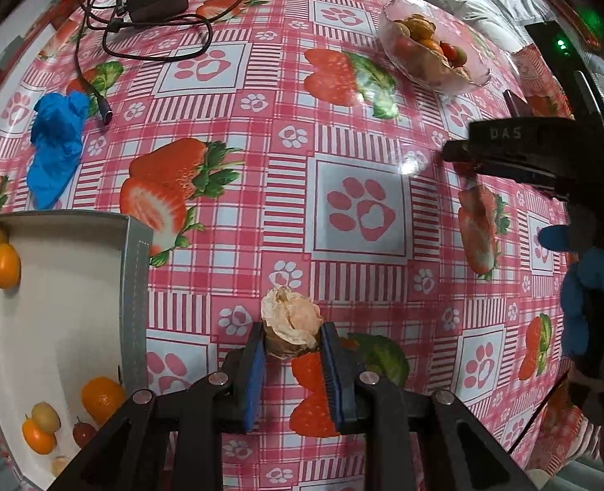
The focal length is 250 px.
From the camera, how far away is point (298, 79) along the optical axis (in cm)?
17.1

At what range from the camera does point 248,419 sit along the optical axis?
5.9 centimetres

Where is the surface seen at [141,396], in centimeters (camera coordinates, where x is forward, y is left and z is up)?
(5.5, 4.9, -4.5)

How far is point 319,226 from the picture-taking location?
158 millimetres

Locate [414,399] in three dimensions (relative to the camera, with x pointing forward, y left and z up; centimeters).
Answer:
(6.3, -3.6, -4.7)

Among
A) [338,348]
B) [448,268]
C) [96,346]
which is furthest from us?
[448,268]

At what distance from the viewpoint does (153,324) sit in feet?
0.435

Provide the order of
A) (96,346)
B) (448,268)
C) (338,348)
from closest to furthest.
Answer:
(338,348) → (96,346) → (448,268)

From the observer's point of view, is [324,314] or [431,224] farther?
[431,224]

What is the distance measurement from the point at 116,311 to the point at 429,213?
0.229 m

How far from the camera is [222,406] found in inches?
2.40

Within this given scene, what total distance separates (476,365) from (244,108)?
0.277 meters

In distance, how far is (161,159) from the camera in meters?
0.147

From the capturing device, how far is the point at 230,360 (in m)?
0.084

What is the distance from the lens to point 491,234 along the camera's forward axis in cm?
18.3

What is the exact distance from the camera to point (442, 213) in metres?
0.175

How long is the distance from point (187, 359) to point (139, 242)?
76 millimetres

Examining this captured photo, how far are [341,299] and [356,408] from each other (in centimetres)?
9.3

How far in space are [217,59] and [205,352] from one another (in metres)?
0.225

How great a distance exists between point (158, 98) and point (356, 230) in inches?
7.11

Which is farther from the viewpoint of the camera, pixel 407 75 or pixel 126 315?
pixel 407 75

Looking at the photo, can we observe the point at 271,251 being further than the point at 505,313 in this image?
No

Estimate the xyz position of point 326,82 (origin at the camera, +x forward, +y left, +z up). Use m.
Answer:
(0.175, -0.021, 0.133)
